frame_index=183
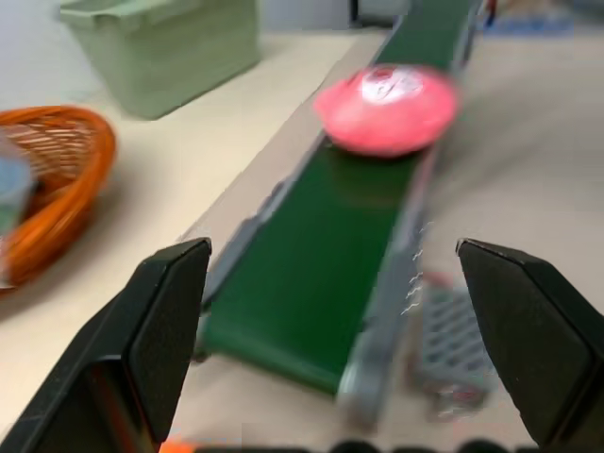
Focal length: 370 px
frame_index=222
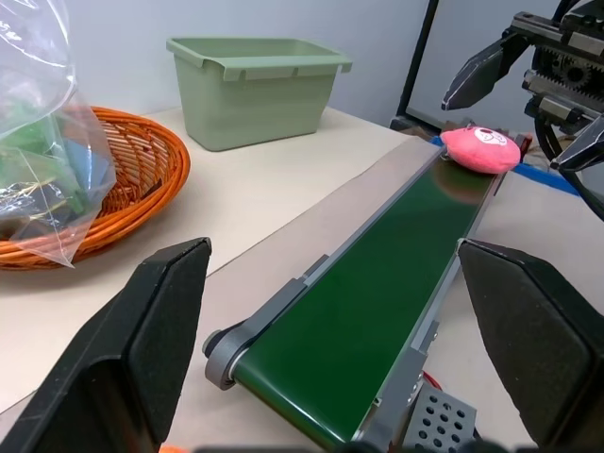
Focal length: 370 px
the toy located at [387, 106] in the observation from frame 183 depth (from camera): 26 cm
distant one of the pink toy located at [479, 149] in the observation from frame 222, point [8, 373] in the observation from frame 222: The pink toy located at [479, 149] in the observation from frame 222
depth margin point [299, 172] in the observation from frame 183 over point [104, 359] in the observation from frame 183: 22 cm
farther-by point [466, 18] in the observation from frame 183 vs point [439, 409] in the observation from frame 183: 26 cm
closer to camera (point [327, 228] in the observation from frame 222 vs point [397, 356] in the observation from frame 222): Point [397, 356] in the observation from frame 222
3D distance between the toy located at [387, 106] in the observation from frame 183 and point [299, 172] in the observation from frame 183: 8 cm
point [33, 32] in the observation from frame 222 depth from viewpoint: 28 cm
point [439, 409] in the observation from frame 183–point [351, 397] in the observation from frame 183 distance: 7 cm
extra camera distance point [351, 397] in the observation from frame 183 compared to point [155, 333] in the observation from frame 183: 9 cm
